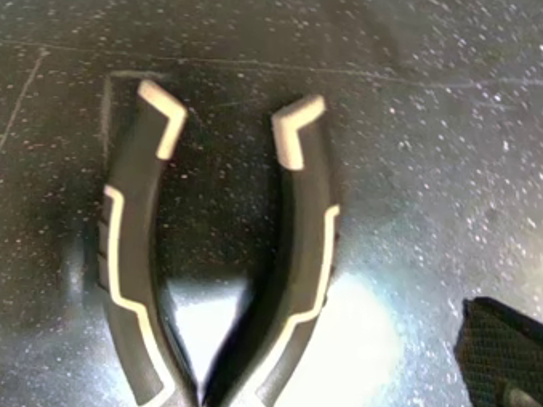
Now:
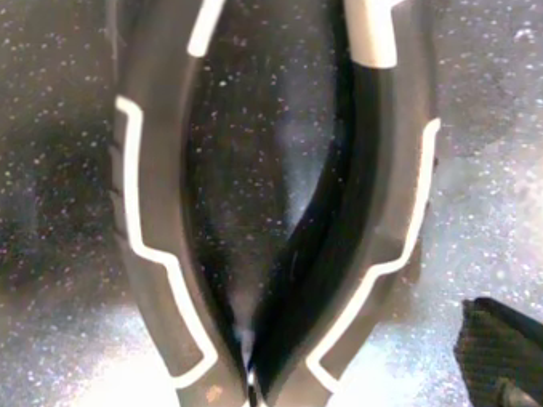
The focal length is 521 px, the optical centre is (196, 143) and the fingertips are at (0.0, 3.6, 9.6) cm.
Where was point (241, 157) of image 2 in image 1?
[198, 232]
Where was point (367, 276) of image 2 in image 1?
[288, 323]
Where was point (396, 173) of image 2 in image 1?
[306, 244]
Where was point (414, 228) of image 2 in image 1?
[322, 286]
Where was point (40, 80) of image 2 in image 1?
[48, 171]
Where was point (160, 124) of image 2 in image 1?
[136, 206]
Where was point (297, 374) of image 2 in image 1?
[236, 404]
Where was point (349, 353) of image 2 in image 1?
[278, 387]
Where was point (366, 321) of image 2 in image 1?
[290, 360]
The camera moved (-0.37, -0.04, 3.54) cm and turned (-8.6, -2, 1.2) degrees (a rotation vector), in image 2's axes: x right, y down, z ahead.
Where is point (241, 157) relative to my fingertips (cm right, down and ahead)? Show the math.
Same point in image 1: (198, 232)
Lens distortion: small
Corrected for the turn = (198, 232) rotated by (8.6, 2, -1.2) degrees = (217, 153)
Parallax in x = 217 - 241 = -24 px
Pixels from centre = 217 - 196 = 21 px
Depth = (focal length * move right - pixels from centre * move ahead) / parallax = (521 * (-0.37) - 21 * 3.54) / (-24) = (-192.77 - 74.34) / (-24) = -267.11 / (-24) = 11.1 cm
Right of the camera = (x - centre x) * depth / focal length = (241 - 196) * 11.1 / 521 = 1.0 cm
Down from the camera = (y - centre y) * depth / focal length = (157 - 143) * 11.1 / 521 = 0.3 cm
Offset = (right, down, depth) - fingertips = (1.0, 0.3, 11.1) - (0.0, 3.6, 9.6) = (1.0, -3.3, 1.5) cm
Would the fingertips close on that exact spot? no
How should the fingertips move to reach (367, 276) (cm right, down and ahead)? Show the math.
Same point in image 1: (288, 323)
Lens distortion: small
Corrected for the turn = (288, 323) rotated by (8.6, 2, -1.2) degrees = (306, 238)
Parallax in x = 306 - 367 = -61 px
Pixels from centre = 306 - 196 = 110 px
Depth = (focal length * move right - pixels from centre * move ahead) / parallax = (521 * (-0.37) - 110 * 3.54) / (-61) = (-192.77 - 389.4) / (-61) = -582.17 / (-61) = 9.5 cm
Right of the camera = (x - centre x) * depth / focal length = (367 - 196) * 9.5 / 521 = 3.1 cm
Down from the camera = (y - centre y) * depth / focal length = (276 - 143) * 9.5 / 521 = 2.4 cm
Offset = (right, down, depth) - fingertips = (3.1, 2.4, 9.5) - (0.0, 3.6, 9.6) = (3.1, -1.2, -0.1) cm
Would the fingertips close on that exact spot? maybe
